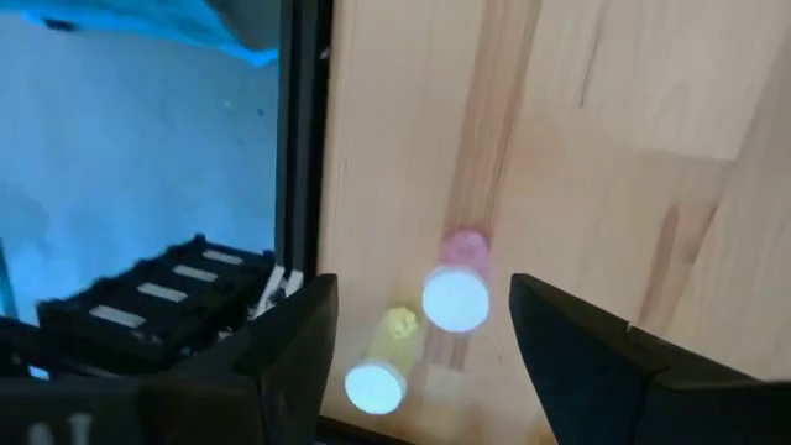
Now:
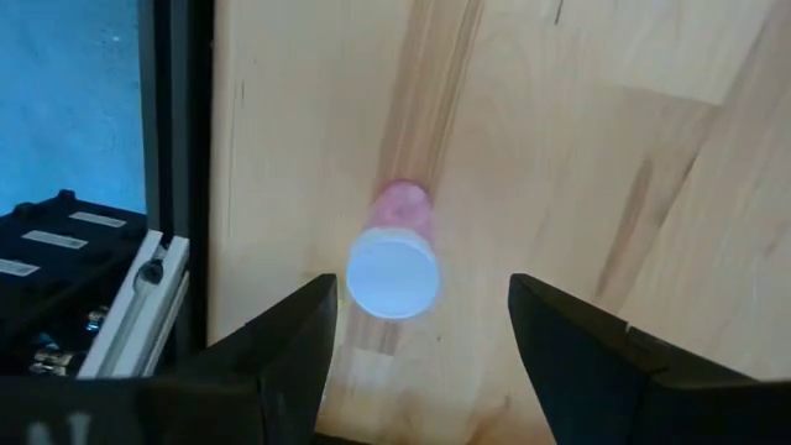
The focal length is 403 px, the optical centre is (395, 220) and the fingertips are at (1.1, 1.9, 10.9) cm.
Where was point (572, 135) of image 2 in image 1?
[603, 189]
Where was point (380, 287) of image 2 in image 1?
[447, 307]
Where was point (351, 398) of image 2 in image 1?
[427, 411]
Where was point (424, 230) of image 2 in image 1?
[482, 266]
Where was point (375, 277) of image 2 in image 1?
[443, 303]
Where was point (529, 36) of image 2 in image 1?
[560, 117]
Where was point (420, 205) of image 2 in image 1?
[479, 247]
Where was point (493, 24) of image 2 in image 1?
[531, 109]
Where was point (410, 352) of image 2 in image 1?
[476, 371]
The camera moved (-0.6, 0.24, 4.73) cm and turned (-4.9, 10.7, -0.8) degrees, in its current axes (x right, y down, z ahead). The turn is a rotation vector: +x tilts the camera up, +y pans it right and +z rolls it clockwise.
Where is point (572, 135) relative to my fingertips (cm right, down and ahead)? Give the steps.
Match in image 1: (603, 189)
Lens distortion: small
With the camera's turn undone = (603, 189) rotated by (4.9, -10.7, 0.8) degrees = (517, 160)
Disparity in x = 517 - 572 = -55 px
Pixels from centre = 517 - 395 = 122 px
Depth = (focal length * move right - pixels from centre * move ahead) / disparity = (403 * (-0.6) - 122 * 4.73) / (-55) = (-241.8 - 577.06) / (-55) = -818.86 / (-55) = 14.9 cm
Right of the camera = (x - centre x) * depth / focal length = (572 - 395) * 14.9 / 403 = 6.5 cm
Down from the camera = (y - centre y) * depth / focal length = (135 - 220) * 14.9 / 403 = -3.1 cm
Offset = (right, down, depth) - fingertips = (6.5, -3.1, 14.9) - (1.1, 1.9, 10.9) = (5.4, -5.0, 4.0) cm
Would closing now pinch that exact spot? no
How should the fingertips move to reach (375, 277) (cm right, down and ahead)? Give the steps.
Match in image 1: (443, 303)
Lens distortion: small, but the parallax is too slight for a reliable depth
Depth by eye ≈ 10.6 cm
Right of the camera = (x - centre x) * depth / focal length = (375 - 395) * 10.6 / 403 = -0.5 cm
Down from the camera = (y - centre y) * depth / focal length = (277 - 220) * 10.6 / 403 = 1.5 cm
Offset = (right, down, depth) - fingertips = (-0.5, 1.5, 10.6) - (1.1, 1.9, 10.9) = (-1.6, -0.4, -0.3) cm
Would closing now pinch that exact spot? yes
